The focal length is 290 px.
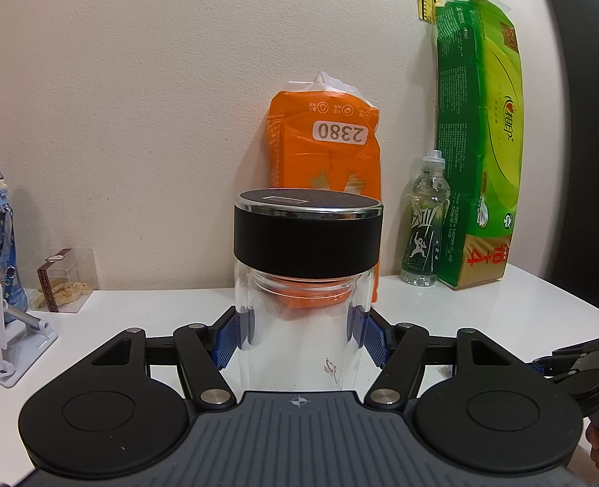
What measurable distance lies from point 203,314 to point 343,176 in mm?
246

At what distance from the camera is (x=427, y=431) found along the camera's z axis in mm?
47

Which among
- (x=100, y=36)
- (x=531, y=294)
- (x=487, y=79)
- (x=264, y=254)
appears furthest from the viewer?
(x=531, y=294)

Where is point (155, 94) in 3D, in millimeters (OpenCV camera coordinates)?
(-203, -209, 332)

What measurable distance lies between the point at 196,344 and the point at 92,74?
443 millimetres

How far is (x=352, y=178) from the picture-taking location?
348 mm

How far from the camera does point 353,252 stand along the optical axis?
0.093 meters

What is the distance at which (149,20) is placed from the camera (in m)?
0.289

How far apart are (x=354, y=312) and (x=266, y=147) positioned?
1.121 feet

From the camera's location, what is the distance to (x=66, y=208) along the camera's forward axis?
0.335 meters

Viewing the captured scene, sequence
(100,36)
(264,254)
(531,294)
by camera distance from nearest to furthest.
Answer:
(264,254) < (100,36) < (531,294)

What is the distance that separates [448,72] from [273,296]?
511mm

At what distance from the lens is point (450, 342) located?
0.294 ft

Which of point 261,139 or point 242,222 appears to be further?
point 261,139

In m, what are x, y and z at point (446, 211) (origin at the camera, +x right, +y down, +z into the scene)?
(0.242, -0.052, 0.433)

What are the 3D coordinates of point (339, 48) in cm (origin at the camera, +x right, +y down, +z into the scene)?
(6.3, -30.5, 37.7)

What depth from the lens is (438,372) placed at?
233 millimetres

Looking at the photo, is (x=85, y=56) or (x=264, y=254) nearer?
(x=264, y=254)

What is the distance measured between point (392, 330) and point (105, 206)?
16.48 inches

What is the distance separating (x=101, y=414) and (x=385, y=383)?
0.071m

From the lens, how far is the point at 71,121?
30.1 cm

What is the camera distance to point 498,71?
13.29 inches

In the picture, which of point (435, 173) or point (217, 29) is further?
point (435, 173)
